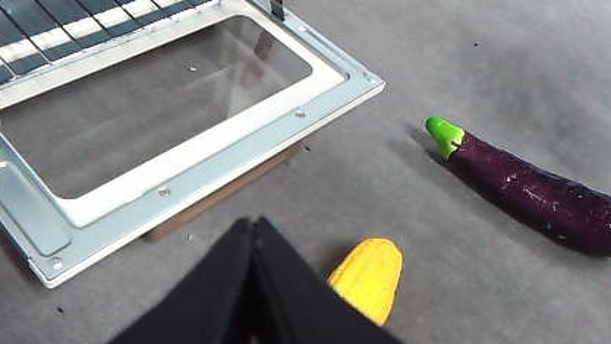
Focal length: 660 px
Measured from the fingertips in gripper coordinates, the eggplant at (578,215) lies 9.1 inches right, 6.6 inches down and 12.3 inches forward.
